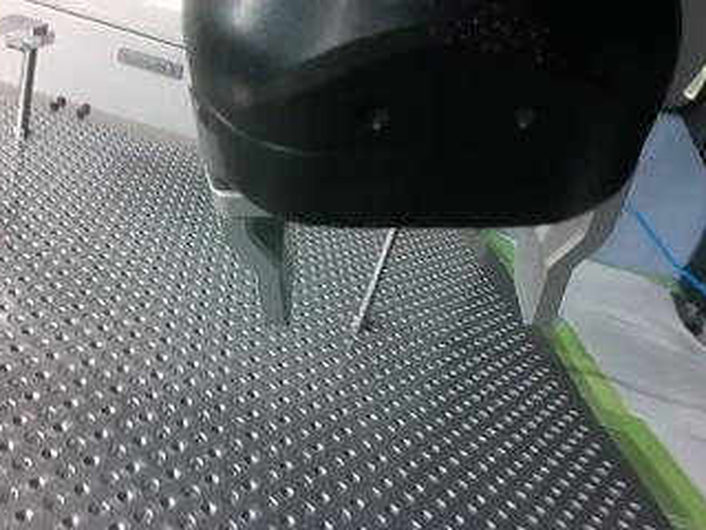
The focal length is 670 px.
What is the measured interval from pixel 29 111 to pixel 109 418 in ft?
1.501

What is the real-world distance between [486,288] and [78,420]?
47.8cm

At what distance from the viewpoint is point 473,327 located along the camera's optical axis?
0.625 metres

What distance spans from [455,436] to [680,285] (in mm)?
705

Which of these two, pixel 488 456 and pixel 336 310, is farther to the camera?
pixel 336 310

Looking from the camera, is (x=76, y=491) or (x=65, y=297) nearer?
(x=76, y=491)

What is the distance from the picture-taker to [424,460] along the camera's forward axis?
42.1 centimetres

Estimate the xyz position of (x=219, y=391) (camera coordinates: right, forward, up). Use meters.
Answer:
(-0.083, 0.416, -0.079)

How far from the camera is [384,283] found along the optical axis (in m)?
0.652

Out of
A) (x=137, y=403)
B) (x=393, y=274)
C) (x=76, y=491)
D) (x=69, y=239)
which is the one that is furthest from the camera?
(x=393, y=274)

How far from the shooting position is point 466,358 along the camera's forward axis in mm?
561

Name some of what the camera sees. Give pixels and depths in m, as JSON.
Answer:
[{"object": "thin post", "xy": [376, 274], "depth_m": 0.541}]

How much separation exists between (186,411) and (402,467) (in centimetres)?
13.3

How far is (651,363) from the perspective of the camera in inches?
28.23

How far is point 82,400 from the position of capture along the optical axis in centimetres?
36.9

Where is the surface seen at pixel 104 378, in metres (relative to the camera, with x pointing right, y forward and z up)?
(-0.147, 0.395, -0.067)

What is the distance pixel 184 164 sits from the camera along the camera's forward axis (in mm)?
773

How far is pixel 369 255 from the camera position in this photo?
0.709 metres
